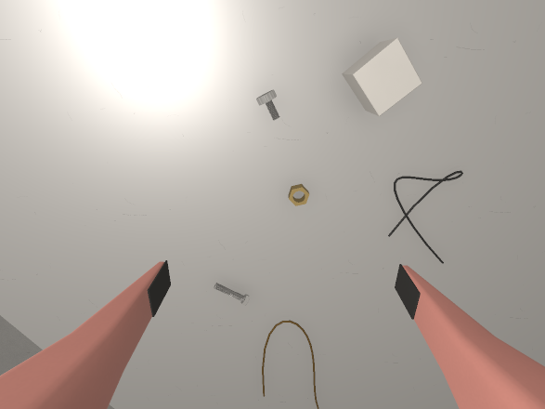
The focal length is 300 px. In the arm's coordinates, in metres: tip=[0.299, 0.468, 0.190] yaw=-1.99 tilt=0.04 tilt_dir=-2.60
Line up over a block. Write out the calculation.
Block: pixel (382, 76)
Spot straight below the gripper: (274, 140)
Gap right in the picture ≈ 0.113 m
Gap up in the picture ≈ 0.081 m
Picture right, in the arm's axes = (cos(yaw), sin(yaw)) = (cos(-1.99), sin(-1.99)) = (-0.407, -0.913)
Picture up, in the arm's axes = (-sin(yaw), cos(yaw)) = (0.913, -0.407)
Move = gap right · picture right + gap up · picture up = 0.113 · (-0.407, -0.913) + 0.081 · (0.913, -0.407) = (0.028, -0.136) m
Goal = tip + move = (0.299, 0.468) + (0.028, -0.136) = (0.327, 0.332) m
Distance to move = √(0.028² + (-0.136)²) = 0.139 m
Lined up before moving (within 0.02 m)? 0.139 ≥ 0.02, so no
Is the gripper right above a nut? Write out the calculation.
Nut: pixel (300, 200)
Spot straight below the gripper: (274, 140)
Gap right in the picture ≈ 0.038 m
Gap up in the picture ≈ -0.082 m
Picture right, in the arm's axes = (cos(yaw), sin(yaw)) = (cos(-1.99), sin(-1.99)) = (-0.407, -0.913)
Picture up, in the arm's axes = (-sin(yaw), cos(yaw)) = (0.913, -0.407)
Move = gap right · picture right + gap up · picture up = 0.038 · (-0.407, -0.913) + (-0.082) · (0.913, -0.407) = (-0.090, -0.001) m
Goal = tip + move = (0.299, 0.468) + (-0.090, -0.001) = (0.209, 0.467) m
Distance to move = √((-0.090)² + (-0.001)²) = 0.090 m
Lined up (within 0.02 m)? 0.090 ≥ 0.02, so no
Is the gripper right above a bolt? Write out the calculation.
Bolt: pixel (269, 103)
Spot straight below the gripper: (274, 140)
Gap right in the picture ≈ -0.007 m
Gap up in the picture ≈ 0.047 m
Picture right, in the arm's axes = (cos(yaw), sin(yaw)) = (cos(-1.99), sin(-1.99)) = (-0.407, -0.913)
Picture up, in the arm's axes = (-sin(yaw), cos(yaw)) = (0.913, -0.407)
Move = gap right · picture right + gap up · picture up = -0.007 · (-0.407, -0.913) + 0.047 · (0.913, -0.407) = (0.046, -0.013) m
Goal = tip + move = (0.299, 0.468) + (0.046, -0.013) = (0.345, 0.455) m
Distance to move = √(0.046² + (-0.013)²) = 0.048 m
Lined up (within 0.02 m)? 0.048 ≥ 0.02, so no
